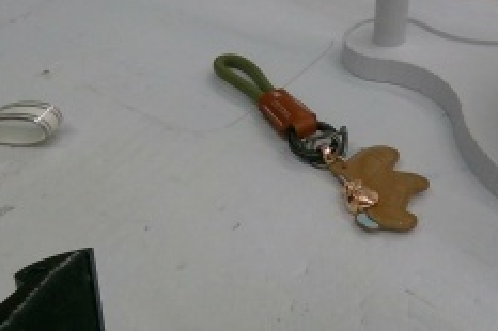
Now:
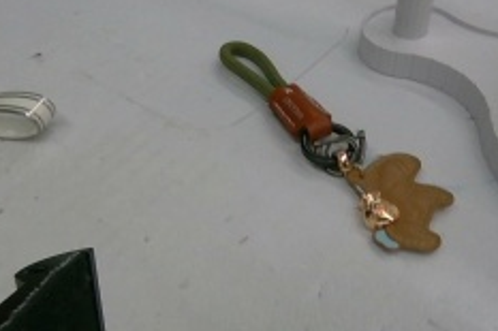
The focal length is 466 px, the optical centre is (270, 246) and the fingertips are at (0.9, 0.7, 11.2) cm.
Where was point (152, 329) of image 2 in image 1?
[152, 306]
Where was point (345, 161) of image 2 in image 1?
[329, 154]
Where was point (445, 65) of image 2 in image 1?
[422, 68]
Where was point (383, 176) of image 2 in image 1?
[364, 166]
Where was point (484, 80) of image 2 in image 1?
[456, 80]
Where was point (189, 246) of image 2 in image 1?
[185, 233]
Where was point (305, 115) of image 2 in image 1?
[292, 115]
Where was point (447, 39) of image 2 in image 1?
[423, 46]
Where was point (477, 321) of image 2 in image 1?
[451, 289]
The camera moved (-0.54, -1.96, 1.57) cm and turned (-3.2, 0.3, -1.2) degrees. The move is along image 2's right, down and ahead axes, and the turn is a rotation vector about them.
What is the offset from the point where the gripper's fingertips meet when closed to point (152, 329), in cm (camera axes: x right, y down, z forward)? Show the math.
Same point in image 1: (152, 306)
Lens distortion: small
With the camera's turn undone = (152, 306) rotated by (3.2, -0.3, 1.2) degrees = (149, 277)
Shift in y = 277 - 329 = -52 px
Pixels from centre = 277 - 246 = 31 px
Depth = (focal length · move down - pixels from centre · move ahead) / shift = (466 · (-1.96) - 31 · 1.57) / (-52) = (-913.36 - 48.67) / (-52) = -962.03 / (-52) = 18.5 cm
Right of the camera = (x - centre x) · depth / focal length = (152 - 270) · 18.5 / 466 = -4.7 cm
Down from the camera = (y - centre y) · depth / focal length = (329 - 246) · 18.5 / 466 = 3.3 cm
From the fingertips = (right, down, depth) - fingertips = (-4.7, 3.3, 18.5) - (0.9, 0.7, 11.2) = (-5.6, 2.6, 7.3) cm
If I closed now, would that point be between the fingertips? no
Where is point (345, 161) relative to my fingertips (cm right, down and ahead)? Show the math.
Same point in image 1: (329, 154)
Lens distortion: small
With the camera's turn undone = (329, 154) rotated by (3.2, -0.3, 1.2) degrees = (329, 128)
Shift in y = 128 - 161 = -33 px
Pixels from centre = 128 - 246 = -118 px
Depth = (focal length · move down - pixels from centre · move ahead) / shift = (466 · (-1.96) - (-118) · 1.57) / (-33) = (-913.36 - (-185.26)) / (-33) = -728.1 / (-33) = 22.1 cm
Right of the camera = (x - centre x) · depth / focal length = (345 - 270) · 22.1 / 466 = 3.6 cm
Down from the camera = (y - centre y) · depth / focal length = (161 - 246) · 22.1 / 466 = -4.0 cm
From the fingertips = (right, down, depth) - fingertips = (3.6, -4.0, 22.1) - (0.9, 0.7, 11.2) = (2.7, -4.7, 10.9) cm
If I closed now, would that point be between the fingertips? no
